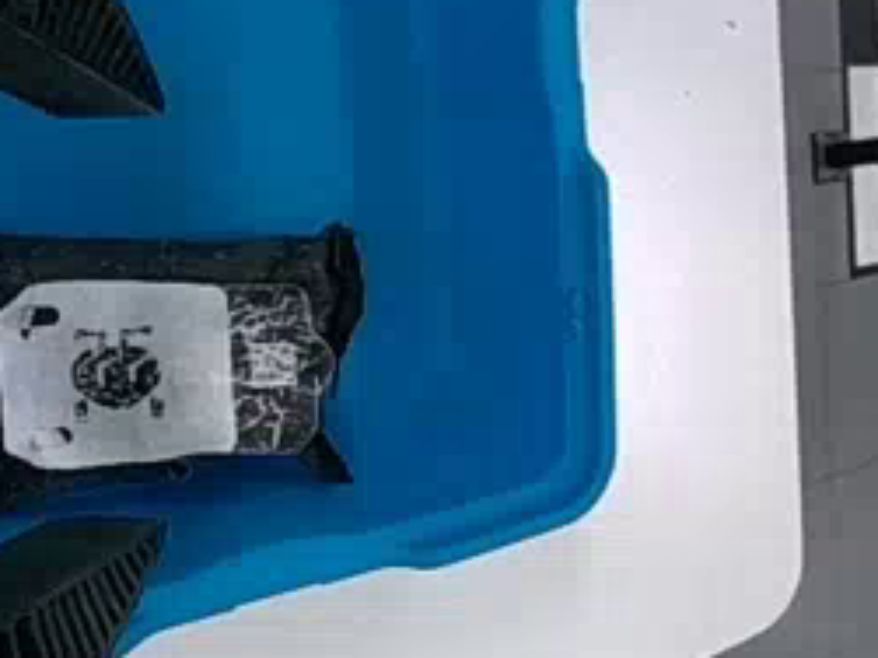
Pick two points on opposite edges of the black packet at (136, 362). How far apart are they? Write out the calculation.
Actual size ~ 7.5 cm
Edge pixels: (136, 244), (138, 482)
Apparent size = sqrt((138 - 136)**2 + (482 - 244)**2) = 238 px
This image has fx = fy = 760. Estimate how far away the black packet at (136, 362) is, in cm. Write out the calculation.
Distance = focal length * actual size / apparent size = 760 * 7.5 / 238 = 23.9 cm
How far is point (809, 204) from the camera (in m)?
1.500
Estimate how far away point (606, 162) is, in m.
0.342
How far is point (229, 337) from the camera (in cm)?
23.0
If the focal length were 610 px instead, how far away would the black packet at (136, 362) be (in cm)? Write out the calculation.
Distance = focal length * actual size / apparent size = 610 * 7.5 / 238 = 19.2 cm
